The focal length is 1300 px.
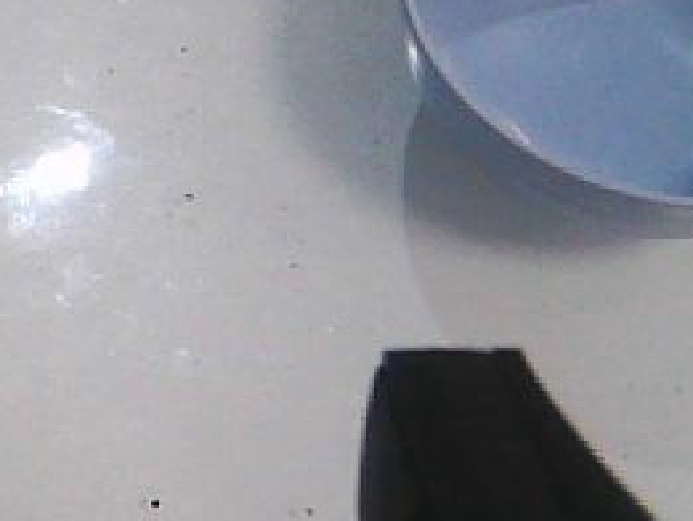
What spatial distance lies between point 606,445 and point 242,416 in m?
0.09

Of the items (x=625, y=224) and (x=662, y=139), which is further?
(x=662, y=139)

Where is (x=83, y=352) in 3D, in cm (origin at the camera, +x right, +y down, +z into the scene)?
(-6.9, 2.4, 33.9)

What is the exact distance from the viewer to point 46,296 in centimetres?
34.4

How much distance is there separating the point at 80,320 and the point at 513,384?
0.810ft

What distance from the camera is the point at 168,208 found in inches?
14.25

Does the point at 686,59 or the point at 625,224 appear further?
the point at 686,59

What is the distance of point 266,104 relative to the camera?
0.38m

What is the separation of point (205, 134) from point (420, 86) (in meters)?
0.07

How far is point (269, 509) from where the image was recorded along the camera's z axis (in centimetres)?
32.8

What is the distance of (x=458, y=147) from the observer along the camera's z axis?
0.39 metres

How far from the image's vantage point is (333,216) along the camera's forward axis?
369mm

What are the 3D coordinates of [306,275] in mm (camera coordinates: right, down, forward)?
(-11, 4, 359)

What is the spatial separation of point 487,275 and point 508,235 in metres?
0.01

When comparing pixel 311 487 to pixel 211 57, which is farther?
pixel 211 57

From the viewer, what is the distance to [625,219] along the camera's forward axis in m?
0.34

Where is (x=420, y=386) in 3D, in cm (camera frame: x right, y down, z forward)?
(0.6, 1.0, 10.9)

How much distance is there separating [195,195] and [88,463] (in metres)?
0.08

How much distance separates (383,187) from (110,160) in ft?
0.26

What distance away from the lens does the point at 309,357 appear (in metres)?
0.35

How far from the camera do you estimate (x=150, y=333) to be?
344 mm
